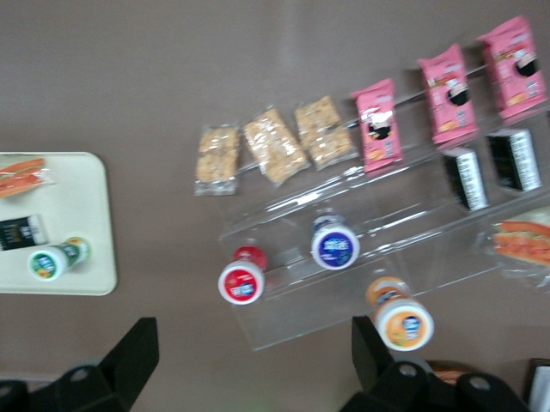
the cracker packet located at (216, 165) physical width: 6 centimetres
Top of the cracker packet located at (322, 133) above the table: 6 centimetres
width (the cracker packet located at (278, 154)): 7 centimetres
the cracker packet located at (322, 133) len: 10 centimetres
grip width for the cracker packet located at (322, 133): 7 centimetres
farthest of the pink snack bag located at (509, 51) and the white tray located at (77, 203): the white tray
